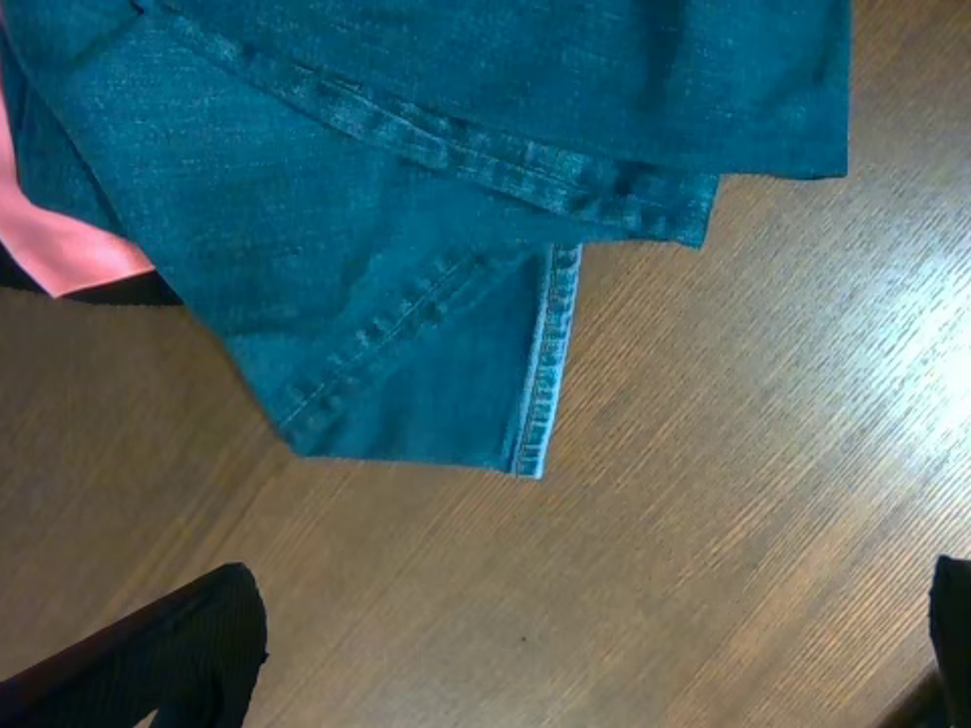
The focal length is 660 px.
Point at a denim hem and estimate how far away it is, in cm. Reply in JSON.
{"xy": [565, 253], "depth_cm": 27.6}
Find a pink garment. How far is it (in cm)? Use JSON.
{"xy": [75, 259], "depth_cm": 23.8}
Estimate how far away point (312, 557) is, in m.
0.309
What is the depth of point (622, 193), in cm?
25.1
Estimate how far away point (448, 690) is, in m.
0.321
